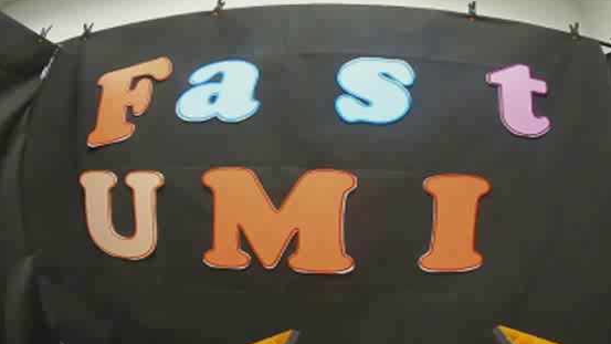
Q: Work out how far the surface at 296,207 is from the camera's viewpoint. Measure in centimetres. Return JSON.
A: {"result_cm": 86.9}
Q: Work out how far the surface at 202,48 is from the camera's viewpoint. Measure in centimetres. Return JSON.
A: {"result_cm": 99.8}
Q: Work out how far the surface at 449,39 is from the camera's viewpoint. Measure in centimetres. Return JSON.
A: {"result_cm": 93.6}
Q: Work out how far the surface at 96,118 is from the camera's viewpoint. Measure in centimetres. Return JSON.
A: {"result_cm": 99.0}
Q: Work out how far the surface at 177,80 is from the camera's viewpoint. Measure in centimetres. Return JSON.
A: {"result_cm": 98.2}
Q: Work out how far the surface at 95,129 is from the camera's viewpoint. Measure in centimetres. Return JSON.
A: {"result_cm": 98.3}
